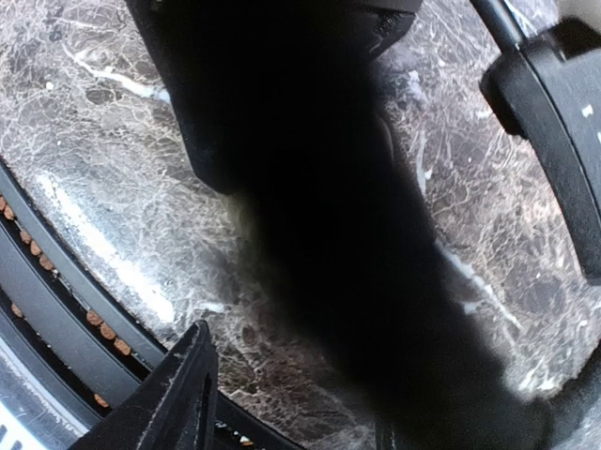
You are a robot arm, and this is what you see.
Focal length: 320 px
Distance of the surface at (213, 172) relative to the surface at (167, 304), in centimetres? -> roughly 5.7cm
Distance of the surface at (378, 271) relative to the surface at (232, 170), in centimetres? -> roughly 7.6cm
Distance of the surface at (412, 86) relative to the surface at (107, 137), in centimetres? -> roughly 14.8cm
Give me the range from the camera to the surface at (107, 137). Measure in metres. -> roughly 0.120m
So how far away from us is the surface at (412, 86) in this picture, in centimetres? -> roughly 14.7cm
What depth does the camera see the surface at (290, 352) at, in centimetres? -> roughly 12.5cm
